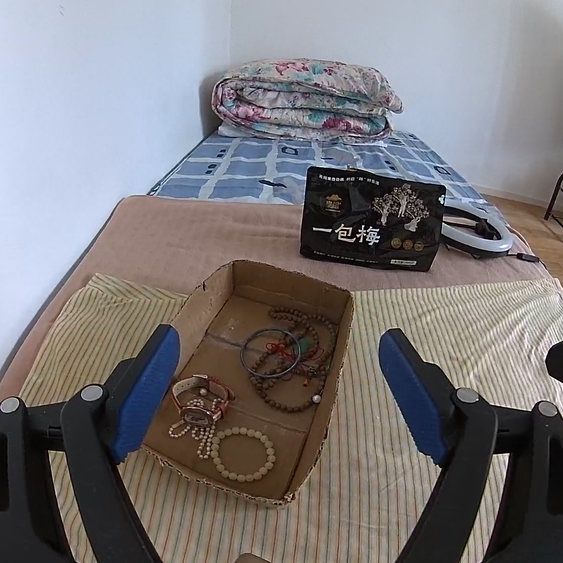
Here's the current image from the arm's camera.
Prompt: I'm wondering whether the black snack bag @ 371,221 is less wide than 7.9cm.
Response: no

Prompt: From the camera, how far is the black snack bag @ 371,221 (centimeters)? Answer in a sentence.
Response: The estimated depth of the black snack bag @ 371,221 from the camera is 49.2cm.

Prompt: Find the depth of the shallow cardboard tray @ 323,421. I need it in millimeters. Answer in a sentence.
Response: The range from the camera to the shallow cardboard tray @ 323,421 is 248mm.

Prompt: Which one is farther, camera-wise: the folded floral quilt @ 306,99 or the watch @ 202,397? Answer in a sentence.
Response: Seen from the camera, of the folded floral quilt @ 306,99 and the watch @ 202,397 the further one is the folded floral quilt.

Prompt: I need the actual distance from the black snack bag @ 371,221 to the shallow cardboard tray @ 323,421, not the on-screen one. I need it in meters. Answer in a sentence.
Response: The distance separating the black snack bag @ 371,221 and the shallow cardboard tray @ 323,421 is roughly 0.336m.

